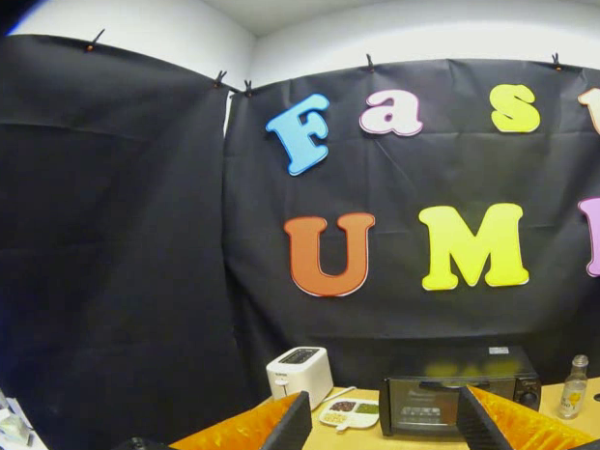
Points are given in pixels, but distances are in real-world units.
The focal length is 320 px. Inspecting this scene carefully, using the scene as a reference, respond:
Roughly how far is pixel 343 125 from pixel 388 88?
0.231 m

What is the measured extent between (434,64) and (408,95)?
0.670 ft

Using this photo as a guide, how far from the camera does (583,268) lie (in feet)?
2.006

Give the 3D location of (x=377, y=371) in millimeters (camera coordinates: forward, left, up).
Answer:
(814, -213, -502)

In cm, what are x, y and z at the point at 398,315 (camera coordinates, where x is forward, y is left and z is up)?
(83.5, -28.3, -30.2)

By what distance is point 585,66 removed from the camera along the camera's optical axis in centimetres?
65.6

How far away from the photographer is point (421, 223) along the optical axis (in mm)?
869

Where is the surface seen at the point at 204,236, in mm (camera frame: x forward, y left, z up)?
(983, 317, -33)

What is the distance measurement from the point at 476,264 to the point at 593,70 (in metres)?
1.029

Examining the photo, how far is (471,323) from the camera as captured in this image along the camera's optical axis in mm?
736

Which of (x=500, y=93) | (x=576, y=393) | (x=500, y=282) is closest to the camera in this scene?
(x=576, y=393)

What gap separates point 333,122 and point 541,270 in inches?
35.02

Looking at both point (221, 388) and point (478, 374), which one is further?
point (221, 388)

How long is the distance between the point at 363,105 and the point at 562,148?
70.0 cm

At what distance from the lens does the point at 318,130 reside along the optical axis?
1.043 meters

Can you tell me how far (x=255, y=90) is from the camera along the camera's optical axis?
1233 millimetres

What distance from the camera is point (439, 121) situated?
35.22 inches

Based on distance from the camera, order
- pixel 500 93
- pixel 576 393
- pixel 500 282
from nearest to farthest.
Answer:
pixel 576 393
pixel 500 282
pixel 500 93

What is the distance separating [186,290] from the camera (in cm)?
89.2

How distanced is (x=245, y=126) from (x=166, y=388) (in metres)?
1.061

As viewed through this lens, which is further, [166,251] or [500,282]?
[166,251]

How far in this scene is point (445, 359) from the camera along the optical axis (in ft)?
1.803

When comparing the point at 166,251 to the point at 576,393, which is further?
the point at 166,251
